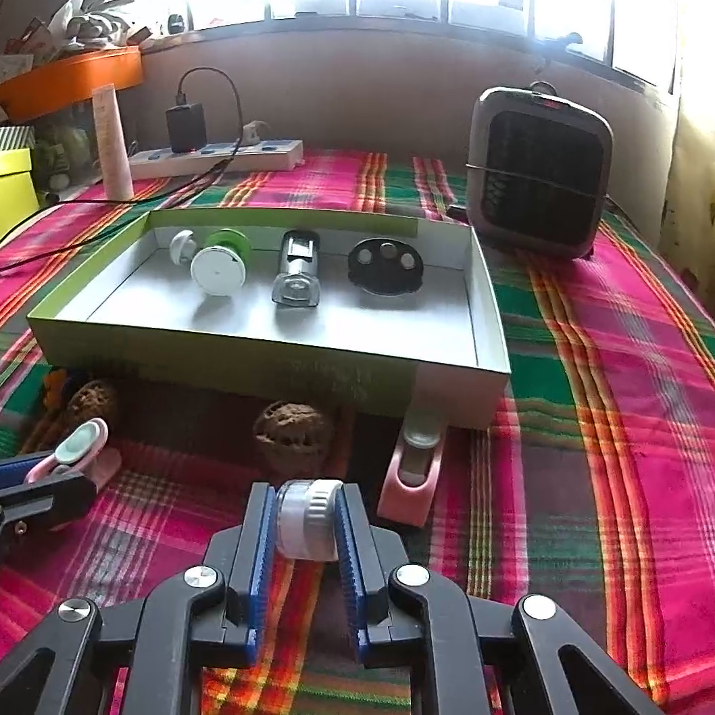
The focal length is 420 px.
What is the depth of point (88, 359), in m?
0.201
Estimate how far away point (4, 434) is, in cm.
18.4
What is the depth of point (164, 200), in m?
0.407
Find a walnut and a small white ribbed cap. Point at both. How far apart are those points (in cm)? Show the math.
Walnut: pixel (294, 435), depth ≈ 15.0 cm
Small white ribbed cap: pixel (307, 518), depth ≈ 10.8 cm
Offset in the image plane ≈ 1.8 cm
Depth offset = 15.0 - 10.8 = 4.2 cm
Total distance = √(offset in the image plane² + depth offset²) = √(1.8² + 4.2²) = 4.6 cm
